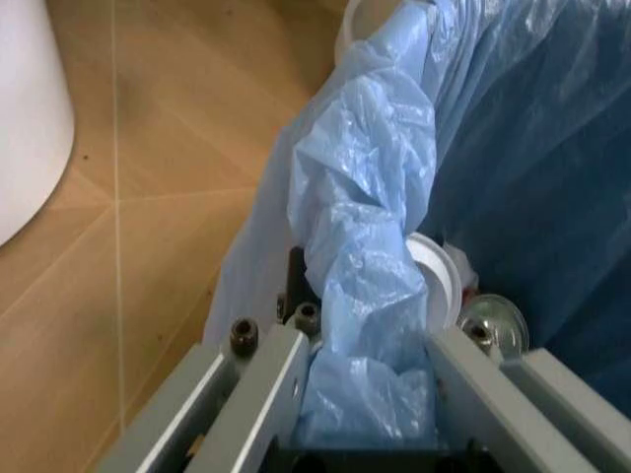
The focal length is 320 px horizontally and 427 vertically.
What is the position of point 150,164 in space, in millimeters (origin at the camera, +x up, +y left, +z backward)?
(77, 230, -446)

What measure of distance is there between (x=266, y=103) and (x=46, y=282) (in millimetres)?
371

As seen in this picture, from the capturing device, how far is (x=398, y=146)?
0.11 meters

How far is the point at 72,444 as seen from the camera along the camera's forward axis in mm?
297

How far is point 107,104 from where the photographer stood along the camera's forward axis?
465 mm

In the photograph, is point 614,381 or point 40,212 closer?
point 614,381

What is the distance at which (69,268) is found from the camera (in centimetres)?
35.9

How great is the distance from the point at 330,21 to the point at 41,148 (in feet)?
1.99

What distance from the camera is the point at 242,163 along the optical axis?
0.49 meters

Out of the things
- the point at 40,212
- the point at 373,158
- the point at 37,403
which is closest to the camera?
the point at 373,158

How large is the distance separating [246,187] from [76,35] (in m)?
0.33

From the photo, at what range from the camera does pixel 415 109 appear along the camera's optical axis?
0.387 feet

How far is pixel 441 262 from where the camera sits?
21.0 cm

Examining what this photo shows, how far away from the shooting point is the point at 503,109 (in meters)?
0.19

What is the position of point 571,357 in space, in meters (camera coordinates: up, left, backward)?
(-0.061, -0.174, -0.216)

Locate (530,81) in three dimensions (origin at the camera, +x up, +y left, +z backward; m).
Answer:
(0.064, -0.118, -0.174)

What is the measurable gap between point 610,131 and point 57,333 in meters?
0.47

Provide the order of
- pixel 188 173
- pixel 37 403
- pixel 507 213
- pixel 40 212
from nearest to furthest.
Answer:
pixel 507 213, pixel 37 403, pixel 40 212, pixel 188 173

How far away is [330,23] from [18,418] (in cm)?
74.2

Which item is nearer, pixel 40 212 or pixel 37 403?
pixel 37 403

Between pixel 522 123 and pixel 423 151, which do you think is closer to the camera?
pixel 423 151

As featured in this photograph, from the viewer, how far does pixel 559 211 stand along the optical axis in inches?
7.89

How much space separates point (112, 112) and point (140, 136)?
0.166ft
